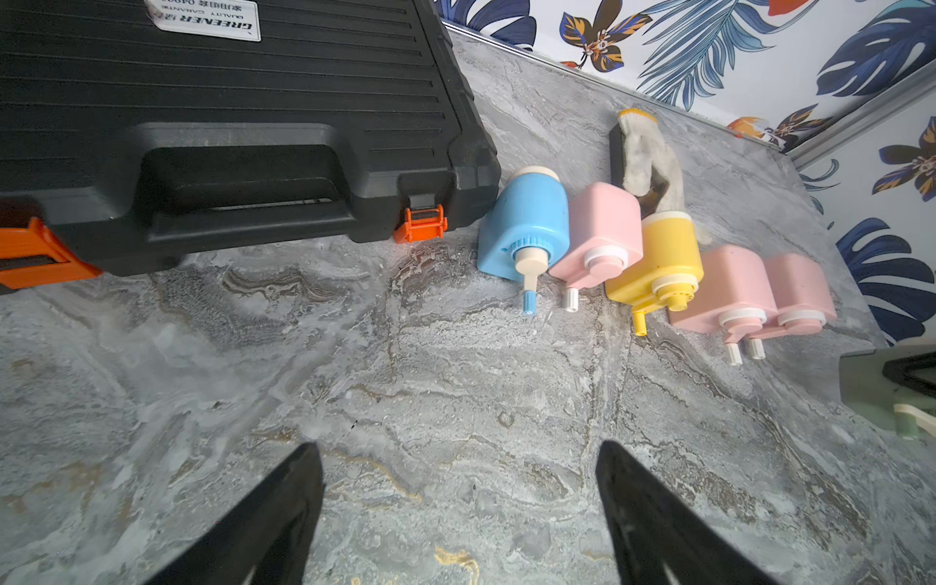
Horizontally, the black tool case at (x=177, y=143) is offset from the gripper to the left.
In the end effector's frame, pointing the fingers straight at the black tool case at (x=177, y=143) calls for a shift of 0.168 meters to the left and 0.066 meters up.
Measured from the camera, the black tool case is 0.194 meters away.
